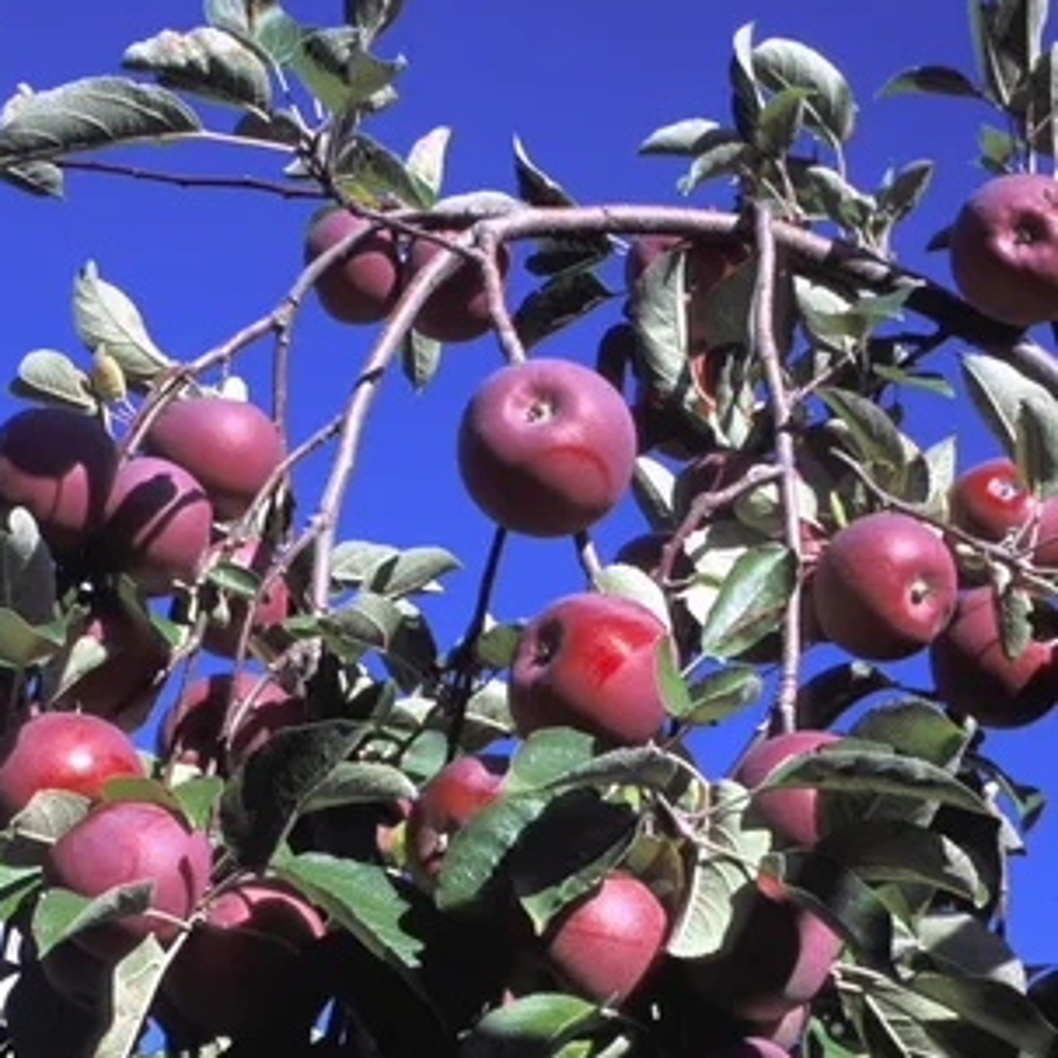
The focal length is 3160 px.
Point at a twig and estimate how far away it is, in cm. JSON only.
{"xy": [780, 452], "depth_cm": 124.3}
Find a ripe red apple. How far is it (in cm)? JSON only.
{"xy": [546, 448], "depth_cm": 126.5}
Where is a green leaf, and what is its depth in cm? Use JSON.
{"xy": [89, 120], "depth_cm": 134.1}
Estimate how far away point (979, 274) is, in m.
1.411
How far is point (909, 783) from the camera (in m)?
1.057
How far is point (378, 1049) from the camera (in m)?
1.207
